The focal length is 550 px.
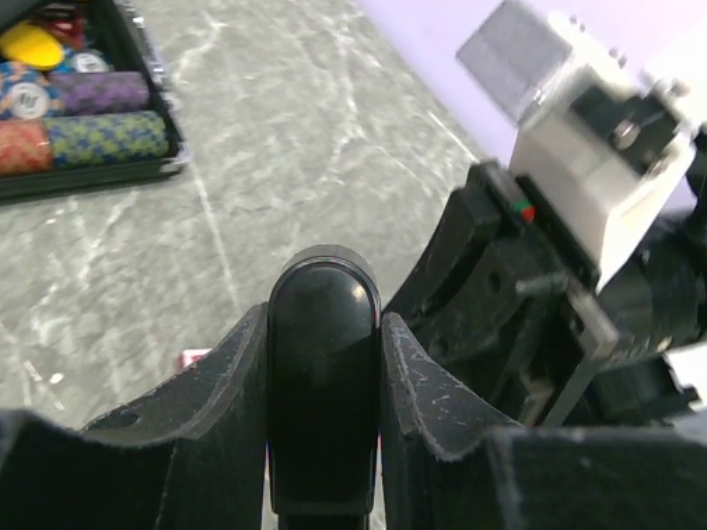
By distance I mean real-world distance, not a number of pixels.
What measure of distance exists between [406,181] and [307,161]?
0.128 metres

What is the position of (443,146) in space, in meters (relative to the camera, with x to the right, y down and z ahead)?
(0.116, -0.154, 0.707)

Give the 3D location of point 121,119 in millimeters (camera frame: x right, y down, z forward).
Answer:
(-180, -113, 422)

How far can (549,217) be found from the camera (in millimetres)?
179

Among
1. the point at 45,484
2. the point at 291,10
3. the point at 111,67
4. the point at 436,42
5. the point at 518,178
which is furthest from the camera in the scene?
the point at 436,42

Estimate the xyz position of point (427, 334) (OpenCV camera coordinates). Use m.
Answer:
(0.026, 0.025, 0.193)

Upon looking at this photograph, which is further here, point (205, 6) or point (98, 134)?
point (205, 6)

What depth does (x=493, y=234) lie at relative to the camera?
7.10 inches

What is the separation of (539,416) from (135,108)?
0.396 m

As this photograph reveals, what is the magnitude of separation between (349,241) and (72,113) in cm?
26.5

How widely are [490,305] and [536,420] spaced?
58 mm

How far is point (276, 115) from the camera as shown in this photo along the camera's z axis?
58.1cm

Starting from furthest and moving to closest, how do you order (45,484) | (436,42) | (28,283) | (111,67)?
(436,42) > (111,67) > (28,283) > (45,484)

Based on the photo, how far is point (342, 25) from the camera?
28.48 inches

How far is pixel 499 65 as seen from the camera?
14.6 centimetres

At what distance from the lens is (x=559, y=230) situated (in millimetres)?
176

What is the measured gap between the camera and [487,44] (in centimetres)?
15.1

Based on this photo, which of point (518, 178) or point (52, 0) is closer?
point (518, 178)

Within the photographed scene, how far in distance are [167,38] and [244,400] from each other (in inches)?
22.06

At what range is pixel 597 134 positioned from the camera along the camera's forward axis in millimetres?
134

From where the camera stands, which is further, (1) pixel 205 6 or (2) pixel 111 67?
(1) pixel 205 6

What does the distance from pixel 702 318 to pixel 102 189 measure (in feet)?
1.356

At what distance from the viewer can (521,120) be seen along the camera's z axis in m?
0.138
